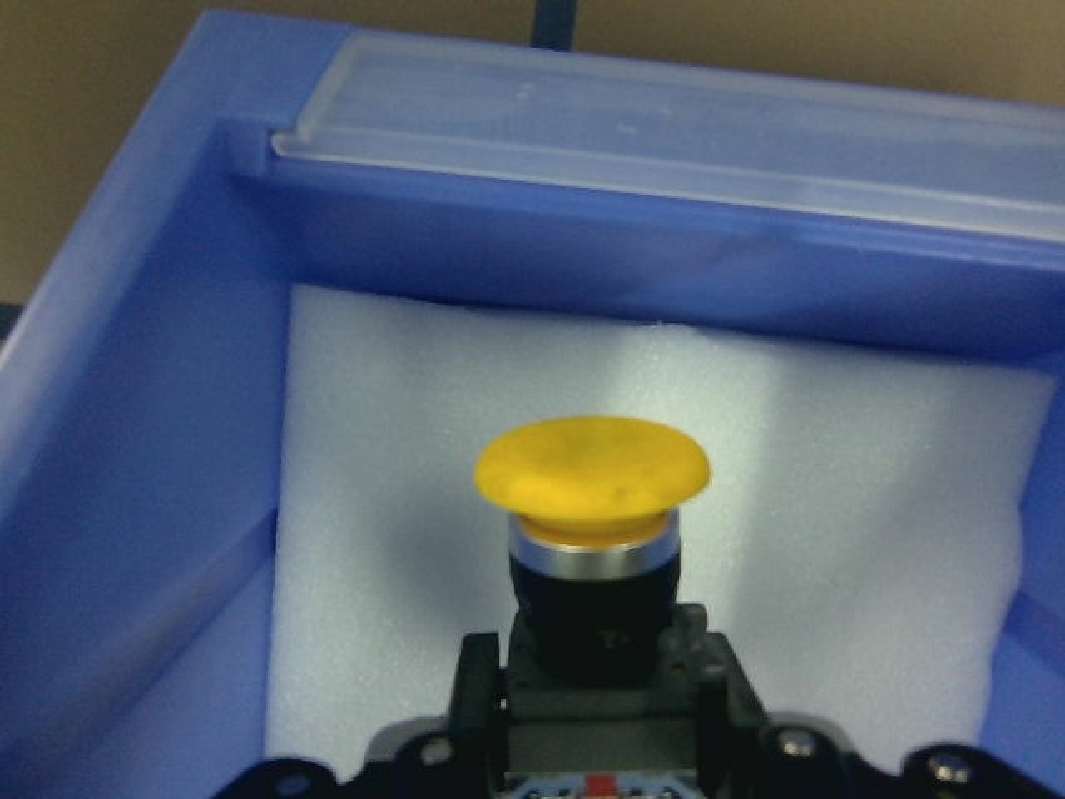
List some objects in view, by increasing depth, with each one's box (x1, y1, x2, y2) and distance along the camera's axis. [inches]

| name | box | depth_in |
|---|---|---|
| blue plastic bin | [0, 13, 1065, 799] | 4.7 |
| white foam sheet | [268, 286, 1053, 776] | 7.3 |

